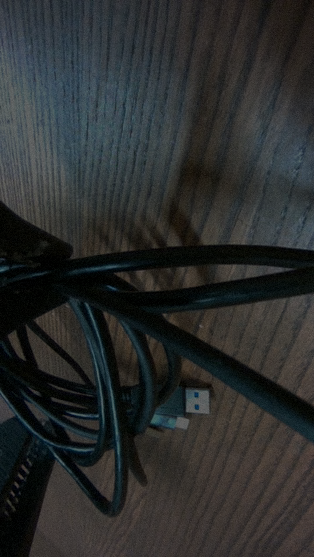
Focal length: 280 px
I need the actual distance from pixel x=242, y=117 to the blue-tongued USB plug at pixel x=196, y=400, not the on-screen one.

130 millimetres

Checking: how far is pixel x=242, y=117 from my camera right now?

81 millimetres

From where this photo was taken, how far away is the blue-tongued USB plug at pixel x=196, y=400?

149 millimetres

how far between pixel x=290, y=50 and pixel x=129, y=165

59 millimetres

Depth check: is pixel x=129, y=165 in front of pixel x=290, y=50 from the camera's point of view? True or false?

False

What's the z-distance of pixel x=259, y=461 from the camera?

152 millimetres

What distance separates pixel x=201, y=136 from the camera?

89 millimetres

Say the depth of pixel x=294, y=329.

105 millimetres

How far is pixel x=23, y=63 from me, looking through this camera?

108 millimetres

